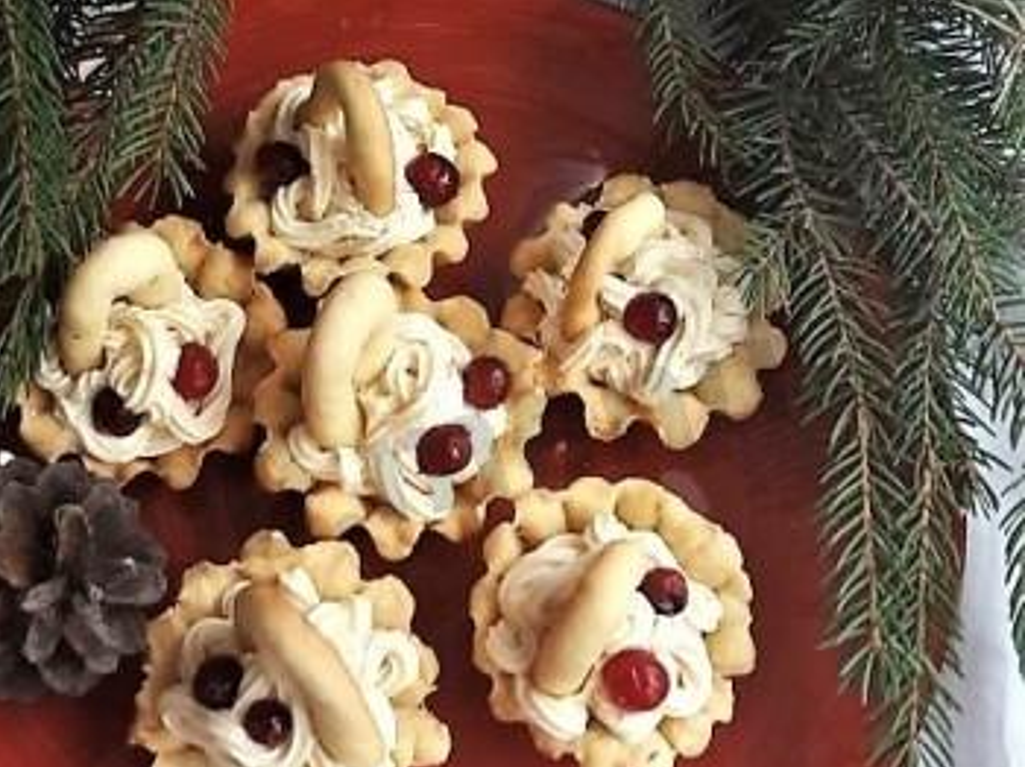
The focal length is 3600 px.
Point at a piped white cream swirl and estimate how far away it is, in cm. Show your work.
Position in the image: (300, 750)
Edge pixels: (203, 750), (414, 642)
Size in pixels = √((414 - 203)² + (750 - 642)²) = 237 px
Actual size ≈ 5.7 cm
Distance = focal length × actual size / size in pixels = 3600 × 5.7 / 237 = 86.6 cm
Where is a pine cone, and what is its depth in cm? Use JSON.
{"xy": [42, 581], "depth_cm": 85.9}
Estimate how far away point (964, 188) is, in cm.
85.1
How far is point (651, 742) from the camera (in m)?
0.876
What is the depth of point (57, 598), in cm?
85.7
